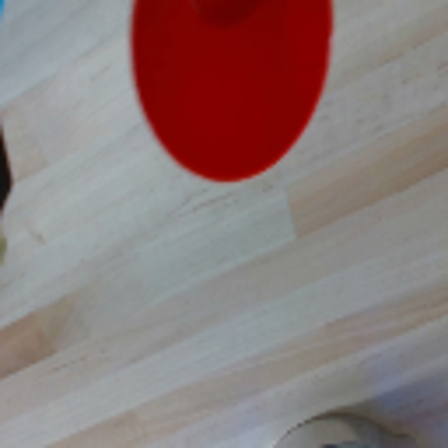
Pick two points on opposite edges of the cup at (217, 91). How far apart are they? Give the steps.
Actual size ≈ 7.4 cm
Opposite edges: (138, 91), (320, 91)
Size in pixels = 320 - 138 = 182 px
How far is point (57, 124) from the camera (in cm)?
25.8
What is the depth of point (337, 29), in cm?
23.9
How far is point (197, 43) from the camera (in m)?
0.220
